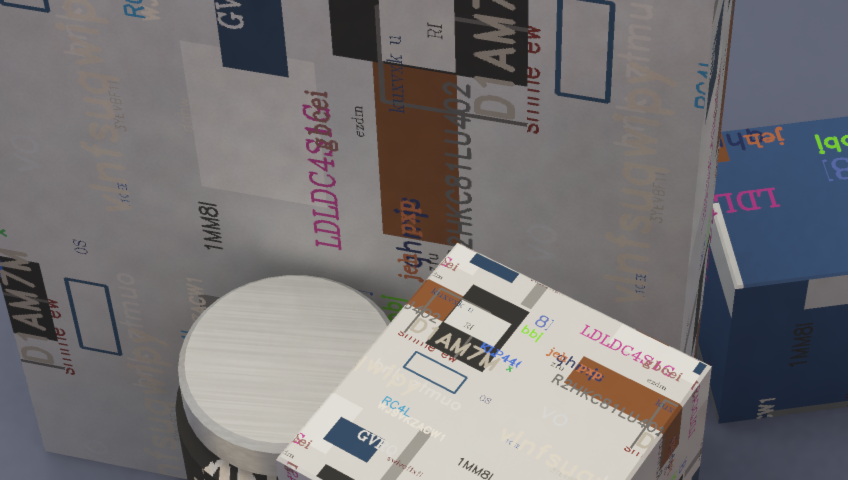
Tell me the distance between the jar at (266, 370) and the spot at (160, 467). [cm] -> 14.2 centimeters.
How far off is the jar at (266, 370) from whoever took this picture? [cm] -> 62.2 centimeters.
Guess how far the spot at (133, 352) is from the lens. [cm] -> 70.4 centimeters.
Now determine: the spot at (160, 467) or the spot at (303, 266), which is farther from the camera? -> The spot at (160, 467).
What's the depth to the spot at (378, 267)? [cm] -> 64.1 centimeters.
